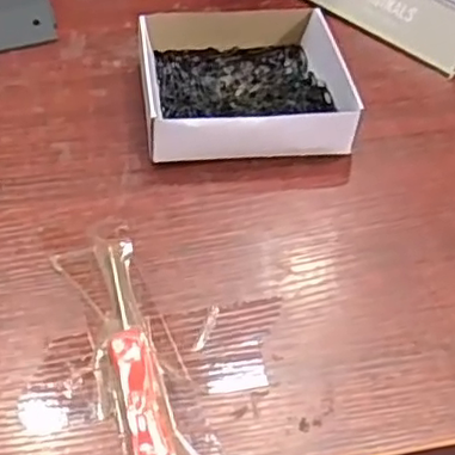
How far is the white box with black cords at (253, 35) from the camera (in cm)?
39.2
